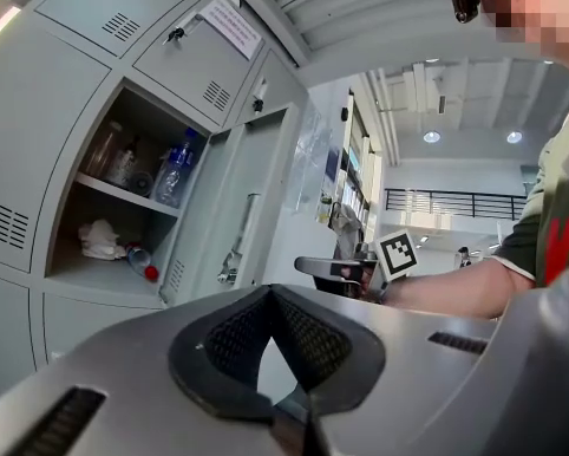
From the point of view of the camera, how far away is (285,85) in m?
0.566

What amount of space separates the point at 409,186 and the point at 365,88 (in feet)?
11.825

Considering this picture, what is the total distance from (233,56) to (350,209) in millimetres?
2288

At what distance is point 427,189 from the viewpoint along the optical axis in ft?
16.189

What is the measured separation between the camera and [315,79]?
1.327 metres

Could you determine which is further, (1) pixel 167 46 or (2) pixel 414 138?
(2) pixel 414 138

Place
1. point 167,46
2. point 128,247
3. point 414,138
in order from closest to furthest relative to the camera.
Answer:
point 167,46, point 128,247, point 414,138

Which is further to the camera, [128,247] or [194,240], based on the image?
[128,247]

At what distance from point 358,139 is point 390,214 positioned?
2.909 meters

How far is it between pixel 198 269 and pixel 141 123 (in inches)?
17.22

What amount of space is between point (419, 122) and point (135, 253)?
20.387 feet

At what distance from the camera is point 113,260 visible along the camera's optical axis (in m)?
0.402

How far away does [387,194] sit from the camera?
5.729 metres

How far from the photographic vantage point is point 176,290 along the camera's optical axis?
0.329 m

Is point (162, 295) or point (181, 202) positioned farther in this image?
point (181, 202)

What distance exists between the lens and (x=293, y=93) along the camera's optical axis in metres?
0.614

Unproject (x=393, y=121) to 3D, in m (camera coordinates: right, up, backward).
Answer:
(3.136, 2.852, -4.093)

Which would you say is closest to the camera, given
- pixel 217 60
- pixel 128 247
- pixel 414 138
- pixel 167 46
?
pixel 167 46

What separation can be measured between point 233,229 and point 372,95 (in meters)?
4.888

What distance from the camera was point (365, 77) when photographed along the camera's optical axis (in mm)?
2900

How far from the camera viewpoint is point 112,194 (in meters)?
0.276

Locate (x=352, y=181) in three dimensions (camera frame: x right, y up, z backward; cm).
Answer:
(146.2, 96.4, -363.6)

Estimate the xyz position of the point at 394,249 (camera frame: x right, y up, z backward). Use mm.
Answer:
(168, -36, -256)
